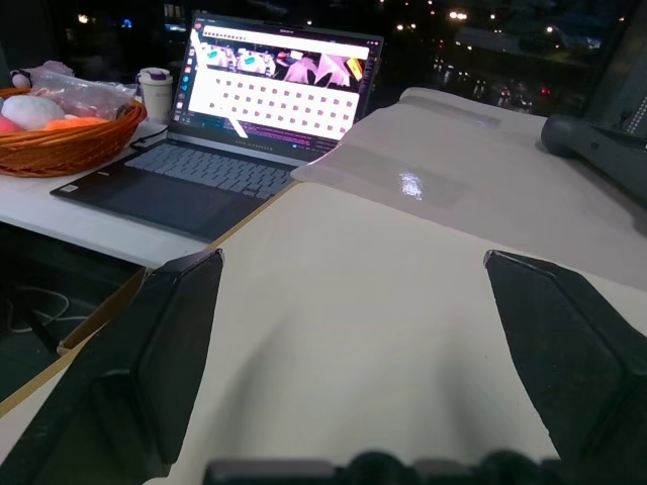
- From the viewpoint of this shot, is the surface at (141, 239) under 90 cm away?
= Yep.
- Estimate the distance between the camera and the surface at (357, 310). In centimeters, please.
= 18.0
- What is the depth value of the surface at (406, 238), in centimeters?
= 24.1
